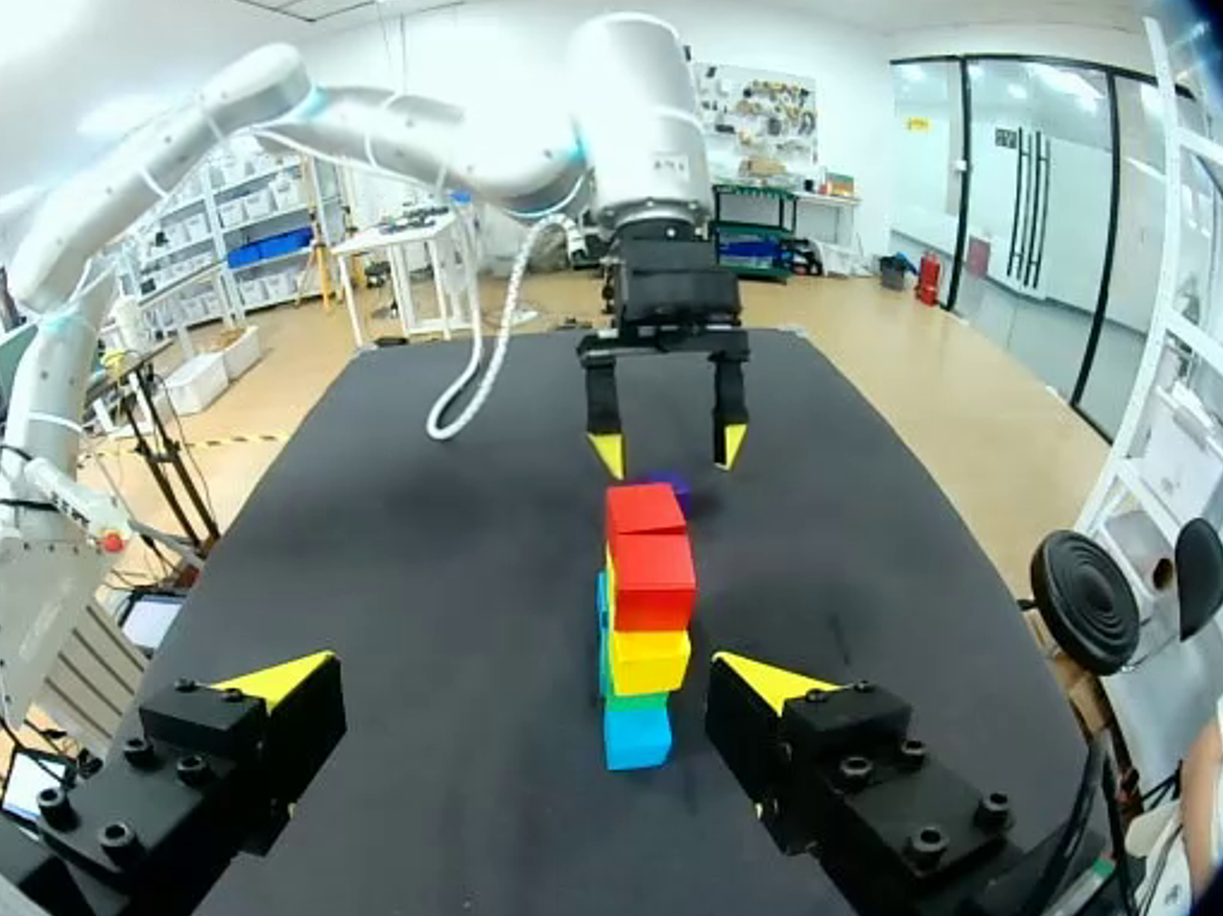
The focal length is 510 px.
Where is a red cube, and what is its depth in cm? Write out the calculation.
Pixel: (653, 562)
Edge pixels: (652, 533), (652, 631)
Size in pixels = 631 - 533 = 98 px
Physical size ≈ 4.0 cm
Depth = focal length × physical size / size in pixels = 510 × 4.0 / 98 = 20.8 cm
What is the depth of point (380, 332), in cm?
305.3
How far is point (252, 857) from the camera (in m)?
0.185
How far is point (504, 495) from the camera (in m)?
0.427
